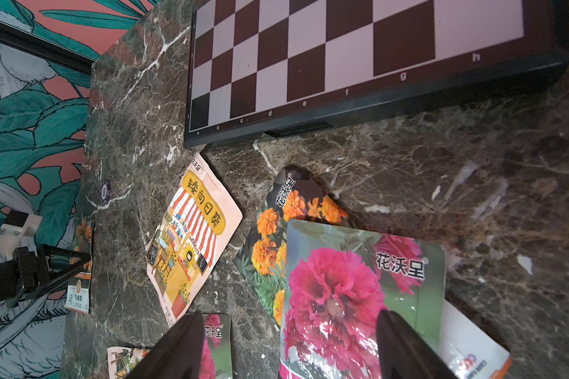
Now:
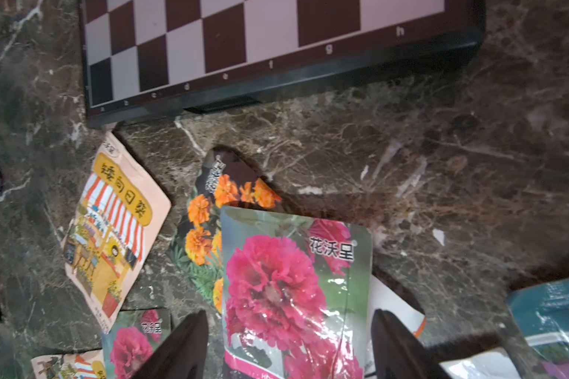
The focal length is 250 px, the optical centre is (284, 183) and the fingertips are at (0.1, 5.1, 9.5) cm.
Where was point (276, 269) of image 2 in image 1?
[339, 282]
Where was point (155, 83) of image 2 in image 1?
[243, 111]
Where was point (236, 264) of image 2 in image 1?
[299, 275]
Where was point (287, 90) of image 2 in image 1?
[358, 115]
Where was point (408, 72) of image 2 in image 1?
[484, 95]
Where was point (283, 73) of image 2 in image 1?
[358, 99]
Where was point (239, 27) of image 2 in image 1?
[320, 63]
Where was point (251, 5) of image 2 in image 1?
[332, 45]
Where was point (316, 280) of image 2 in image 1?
[381, 297]
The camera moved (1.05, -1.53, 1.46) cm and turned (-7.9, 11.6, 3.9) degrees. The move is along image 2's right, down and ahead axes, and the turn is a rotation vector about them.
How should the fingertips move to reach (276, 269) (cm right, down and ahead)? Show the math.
Same point in image 1: (339, 282)
Lens distortion: small
Without the rotation = (339, 282) rotated by (7.9, -11.6, -3.9) degrees = (291, 240)
Disparity in y = 240 - 269 = -29 px
Pixels from centre = 240 - 183 = 57 px
Depth = (focal length · move down - pixels from centre · move ahead) / disparity = (250 · (-1.53) - 57 · 1.46) / (-29) = (-382.5 - 83.22) / (-29) = -465.72 / (-29) = 16.1 cm
Right of the camera ≈ -0.5 cm
Down from the camera ≈ 5.1 cm
Offset = (right, down, depth) - fingertips = (-0.5, 5.1, 16.1) - (0.1, 5.1, 9.5) = (-0.6, 0.0, 6.6) cm
Would closing now pinch that exact spot? no
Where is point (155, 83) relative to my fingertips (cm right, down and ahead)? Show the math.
Same point in image 1: (243, 111)
Lens distortion: small
Without the rotation = (243, 111) rotated by (7.9, -11.6, -3.9) degrees = (178, 71)
Disparity in x = 178 - 155 = 23 px
Pixels from centre = 178 - 284 = -106 px
Depth = (focal length · move right - pixels from centre · move ahead) / disparity = (250 · 1.05 - (-106) · 1.46) / 23 = (262.5 - (-154.76)) / 23 = 417.26 / 23 = 18.1 cm
Right of the camera ≈ -9.4 cm
Down from the camera ≈ -6.8 cm
Offset = (right, down, depth) - fingertips = (-9.4, -6.8, 18.1) - (0.1, 5.1, 9.5) = (-9.5, -11.9, 8.6) cm
Would closing now pinch that exact spot? no
